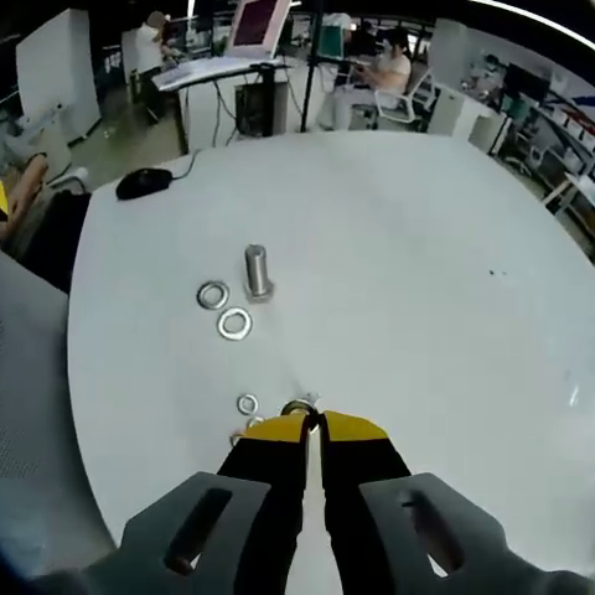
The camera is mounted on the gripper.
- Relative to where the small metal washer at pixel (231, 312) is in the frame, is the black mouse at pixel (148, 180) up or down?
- Up.
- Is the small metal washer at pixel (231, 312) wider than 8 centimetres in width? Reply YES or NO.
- NO.
